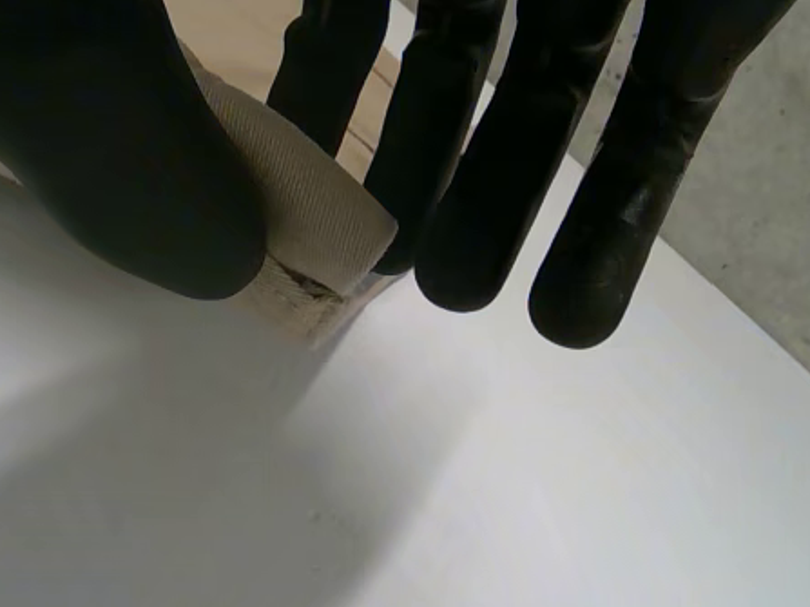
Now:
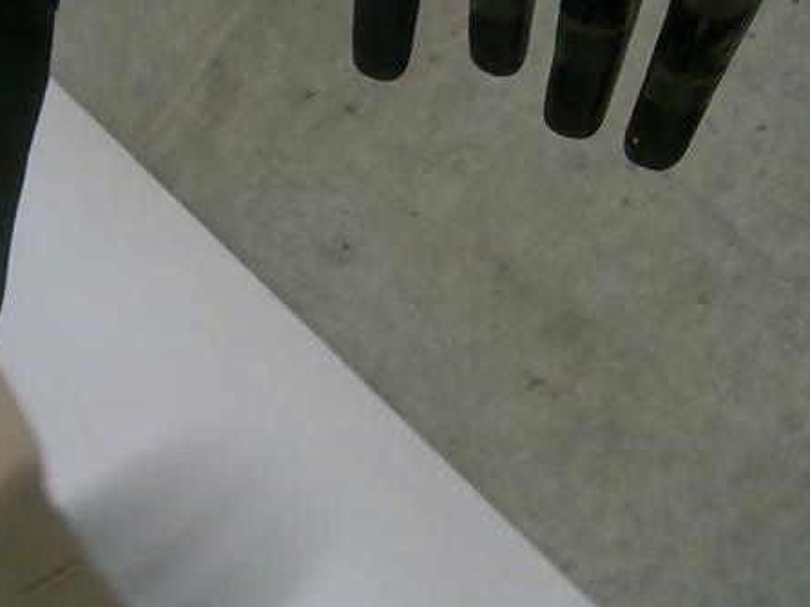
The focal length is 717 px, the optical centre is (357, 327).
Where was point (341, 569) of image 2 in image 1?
[654, 353]
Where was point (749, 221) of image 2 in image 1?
out of view
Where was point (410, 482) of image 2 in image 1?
[691, 299]
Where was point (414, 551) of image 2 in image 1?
[707, 352]
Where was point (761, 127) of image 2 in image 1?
out of view
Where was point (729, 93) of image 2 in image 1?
out of view
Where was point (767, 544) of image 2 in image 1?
out of view
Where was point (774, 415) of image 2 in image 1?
out of view
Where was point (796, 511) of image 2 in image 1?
out of view
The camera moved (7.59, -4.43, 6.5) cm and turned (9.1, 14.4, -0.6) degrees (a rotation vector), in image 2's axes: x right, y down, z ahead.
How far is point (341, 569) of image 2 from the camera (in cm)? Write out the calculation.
Match in image 1: (654, 353)
Lens distortion: small
Corrected for the turn = (654, 353) rotated by (-9.1, -14.4, 0.6) degrees = (461, 466)
Parallax in x = 461 - 341 = 120 px
Pixels from centre = 461 - 357 = 104 px
Depth = (focal length × move right - pixels from centre × move ahead) / parallax = (717 × 7.59 - 104 × 6.5) / 120 = (5442.03 - 676) / 120 = 4766.03 / 120 = 39.7 cm
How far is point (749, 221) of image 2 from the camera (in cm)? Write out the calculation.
Match in image 1: out of view, so can't triangulate
Depth by eye ≈ 54.6 cm
